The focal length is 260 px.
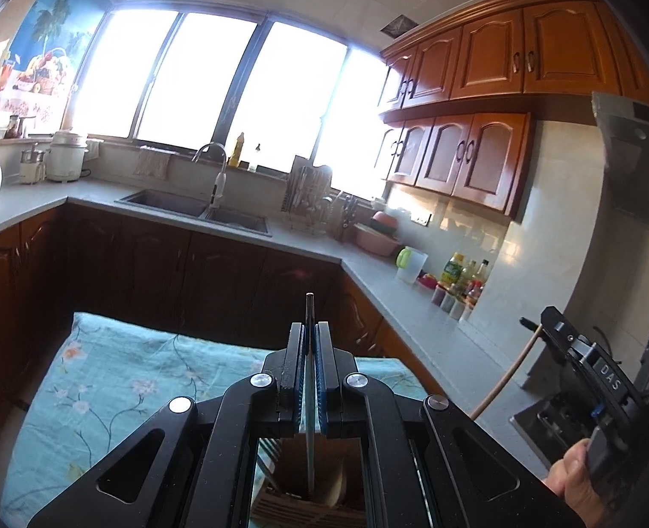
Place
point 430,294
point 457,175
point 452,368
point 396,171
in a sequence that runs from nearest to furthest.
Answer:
point 452,368 → point 457,175 → point 430,294 → point 396,171

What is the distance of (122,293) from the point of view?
1.012 m

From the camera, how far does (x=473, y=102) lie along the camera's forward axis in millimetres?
819

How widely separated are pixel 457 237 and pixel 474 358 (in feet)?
2.533

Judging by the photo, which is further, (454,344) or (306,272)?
(306,272)

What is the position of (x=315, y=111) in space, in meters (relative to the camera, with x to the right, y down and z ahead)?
(-0.047, -1.085, 1.657)

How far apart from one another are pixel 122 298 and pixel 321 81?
187.9 centimetres

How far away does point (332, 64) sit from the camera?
1546 millimetres

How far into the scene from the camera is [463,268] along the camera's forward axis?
3.853 feet

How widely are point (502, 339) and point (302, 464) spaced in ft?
2.674

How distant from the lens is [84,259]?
88.6cm

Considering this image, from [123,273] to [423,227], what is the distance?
1.704 metres

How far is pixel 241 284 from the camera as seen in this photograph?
3.883ft

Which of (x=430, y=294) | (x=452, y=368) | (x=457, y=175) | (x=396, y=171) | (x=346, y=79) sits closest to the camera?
(x=452, y=368)

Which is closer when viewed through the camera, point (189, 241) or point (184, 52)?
point (189, 241)

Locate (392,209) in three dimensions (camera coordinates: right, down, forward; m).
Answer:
(0.520, -0.413, 1.932)

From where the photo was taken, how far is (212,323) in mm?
1211

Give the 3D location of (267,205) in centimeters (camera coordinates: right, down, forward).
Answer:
(-35.0, -35.9, 157.6)

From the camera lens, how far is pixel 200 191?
4.738 ft

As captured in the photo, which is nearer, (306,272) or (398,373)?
(398,373)

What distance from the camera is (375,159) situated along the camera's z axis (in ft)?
5.595

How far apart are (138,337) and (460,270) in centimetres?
128.7

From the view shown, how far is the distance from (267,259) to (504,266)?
3.234 ft
